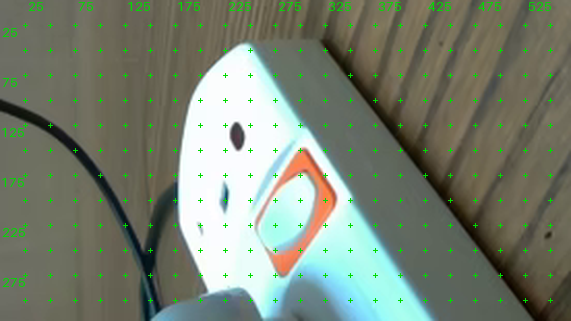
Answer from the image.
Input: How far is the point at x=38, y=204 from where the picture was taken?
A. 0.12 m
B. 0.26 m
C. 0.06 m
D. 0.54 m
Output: D
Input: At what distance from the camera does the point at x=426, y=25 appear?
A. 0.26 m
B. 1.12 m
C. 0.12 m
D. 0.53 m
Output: C
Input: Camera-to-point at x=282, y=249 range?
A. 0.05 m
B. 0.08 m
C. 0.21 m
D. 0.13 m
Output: D
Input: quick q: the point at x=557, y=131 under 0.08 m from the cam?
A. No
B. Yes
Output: A
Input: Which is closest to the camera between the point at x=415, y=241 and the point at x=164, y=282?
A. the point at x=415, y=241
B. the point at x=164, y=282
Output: A
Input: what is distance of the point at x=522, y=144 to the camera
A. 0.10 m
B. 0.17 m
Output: A
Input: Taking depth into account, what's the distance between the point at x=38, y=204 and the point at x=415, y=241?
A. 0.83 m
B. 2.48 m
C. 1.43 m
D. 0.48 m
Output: D
